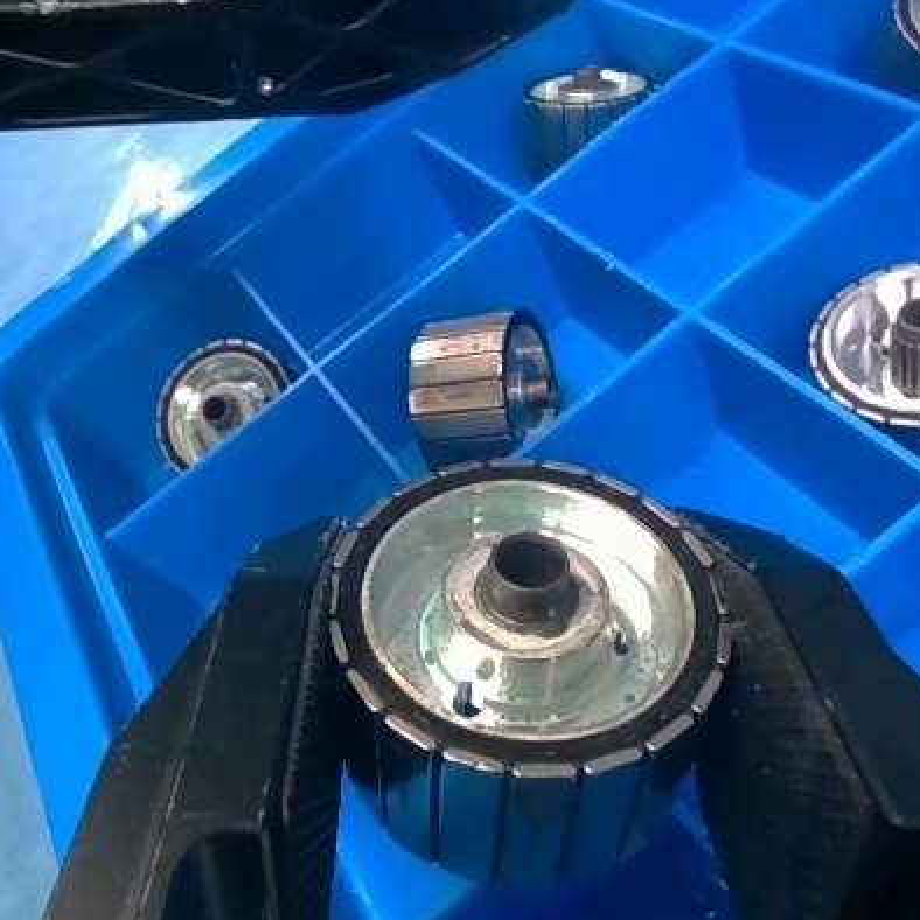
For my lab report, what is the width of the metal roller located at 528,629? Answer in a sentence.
The breadth of the metal roller located at 528,629 is about 3.2 cm.
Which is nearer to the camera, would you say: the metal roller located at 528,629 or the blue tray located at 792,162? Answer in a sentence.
Out of the metal roller located at 528,629 and the blue tray located at 792,162, closest to the camera is the metal roller.
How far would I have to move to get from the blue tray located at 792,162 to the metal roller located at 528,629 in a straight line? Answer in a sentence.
Measured point to point, the blue tray located at 792,162 and the metal roller located at 528,629 are 16.0 cm apart.
